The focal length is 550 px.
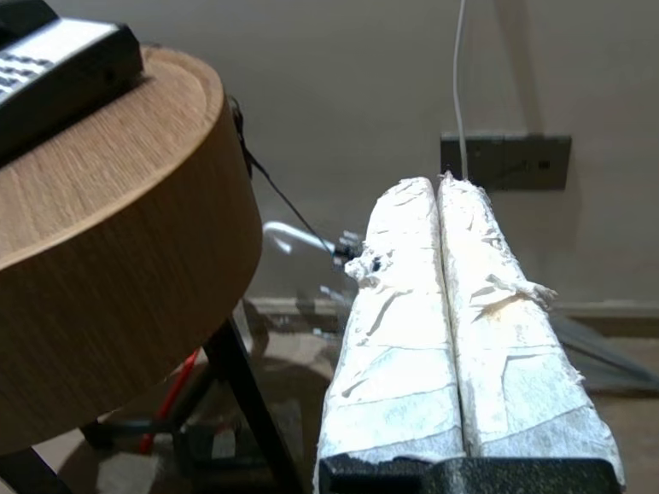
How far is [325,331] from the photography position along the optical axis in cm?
101.8

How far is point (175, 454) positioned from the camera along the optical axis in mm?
894

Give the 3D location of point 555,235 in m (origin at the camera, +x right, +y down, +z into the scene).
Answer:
(0.343, -0.017, 0.809)

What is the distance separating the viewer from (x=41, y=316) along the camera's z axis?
373 mm

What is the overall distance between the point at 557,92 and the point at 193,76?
42.9 centimetres

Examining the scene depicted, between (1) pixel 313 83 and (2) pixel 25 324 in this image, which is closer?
(2) pixel 25 324

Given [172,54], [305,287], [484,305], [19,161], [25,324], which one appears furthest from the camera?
[305,287]

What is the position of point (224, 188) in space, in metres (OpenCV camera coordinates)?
(-0.086, -0.048, 0.467)

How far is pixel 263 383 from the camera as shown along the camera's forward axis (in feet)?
3.195

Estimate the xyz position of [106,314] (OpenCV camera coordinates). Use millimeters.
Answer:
(-152, 46, 399)

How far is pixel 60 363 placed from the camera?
1.303 ft

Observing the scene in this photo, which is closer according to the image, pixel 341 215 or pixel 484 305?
pixel 484 305

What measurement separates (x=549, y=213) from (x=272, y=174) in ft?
1.349

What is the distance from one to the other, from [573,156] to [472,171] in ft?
0.448

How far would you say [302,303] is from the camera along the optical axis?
1014 millimetres

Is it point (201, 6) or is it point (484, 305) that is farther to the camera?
point (201, 6)

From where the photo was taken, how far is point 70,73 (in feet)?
1.623

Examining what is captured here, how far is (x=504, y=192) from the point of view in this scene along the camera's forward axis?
0.770 meters

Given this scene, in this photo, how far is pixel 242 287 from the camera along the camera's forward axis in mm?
508

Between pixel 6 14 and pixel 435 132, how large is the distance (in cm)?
48.3

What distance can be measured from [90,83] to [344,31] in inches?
11.62

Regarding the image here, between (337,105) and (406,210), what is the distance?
0.650 meters

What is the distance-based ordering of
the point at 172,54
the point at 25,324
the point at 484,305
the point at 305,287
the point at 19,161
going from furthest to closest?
the point at 305,287 → the point at 172,54 → the point at 19,161 → the point at 25,324 → the point at 484,305
